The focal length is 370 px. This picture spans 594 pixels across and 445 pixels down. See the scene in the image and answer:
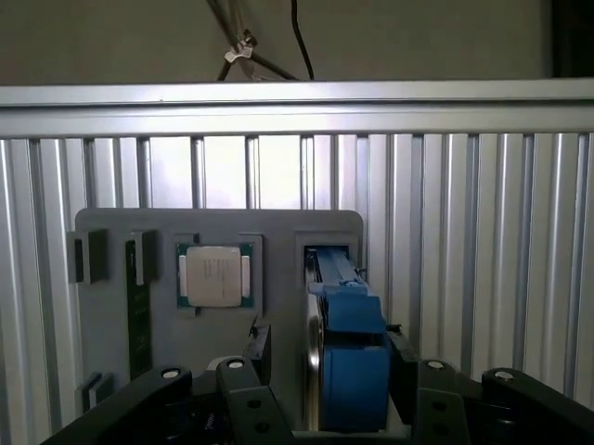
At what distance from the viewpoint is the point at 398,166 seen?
264 millimetres

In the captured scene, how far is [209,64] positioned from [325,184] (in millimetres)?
912

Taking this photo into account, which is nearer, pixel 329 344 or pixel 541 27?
pixel 329 344

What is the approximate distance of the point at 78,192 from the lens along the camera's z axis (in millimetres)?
266

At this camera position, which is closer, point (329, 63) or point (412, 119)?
point (412, 119)

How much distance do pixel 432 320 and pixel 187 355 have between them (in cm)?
18.3

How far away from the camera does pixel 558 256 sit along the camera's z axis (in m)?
0.270

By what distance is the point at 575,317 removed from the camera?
273 millimetres

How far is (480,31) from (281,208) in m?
1.066

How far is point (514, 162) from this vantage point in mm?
264

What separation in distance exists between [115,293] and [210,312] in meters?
0.070

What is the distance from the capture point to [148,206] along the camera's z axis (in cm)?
26.8

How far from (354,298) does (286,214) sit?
0.136m

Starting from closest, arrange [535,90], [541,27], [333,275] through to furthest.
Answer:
[333,275] < [535,90] < [541,27]

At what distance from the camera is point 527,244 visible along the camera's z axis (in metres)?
0.269

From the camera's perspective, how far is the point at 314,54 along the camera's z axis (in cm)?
102.1

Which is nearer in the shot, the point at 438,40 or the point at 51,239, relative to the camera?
the point at 51,239

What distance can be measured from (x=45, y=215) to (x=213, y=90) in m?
0.155

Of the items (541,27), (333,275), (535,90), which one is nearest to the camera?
(333,275)

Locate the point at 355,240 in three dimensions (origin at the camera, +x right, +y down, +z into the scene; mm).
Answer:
(41, 9, 256)

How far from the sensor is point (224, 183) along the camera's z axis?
10.42 inches

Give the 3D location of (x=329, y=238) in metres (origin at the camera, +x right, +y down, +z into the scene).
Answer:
(0.023, 0.007, 0.252)

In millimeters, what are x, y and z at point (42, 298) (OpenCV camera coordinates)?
(-191, 54, 273)
